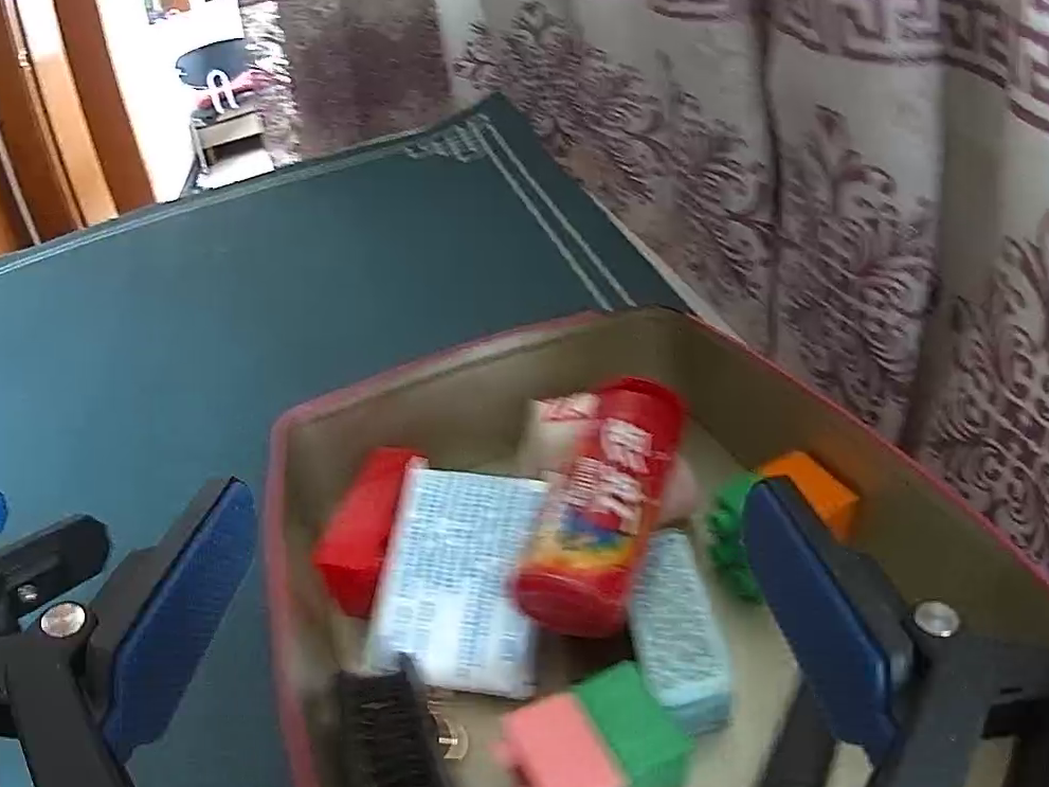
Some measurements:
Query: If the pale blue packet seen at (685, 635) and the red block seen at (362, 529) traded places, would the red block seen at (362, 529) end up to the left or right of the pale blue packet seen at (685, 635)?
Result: Right
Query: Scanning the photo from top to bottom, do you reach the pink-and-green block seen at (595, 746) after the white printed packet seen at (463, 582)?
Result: Yes
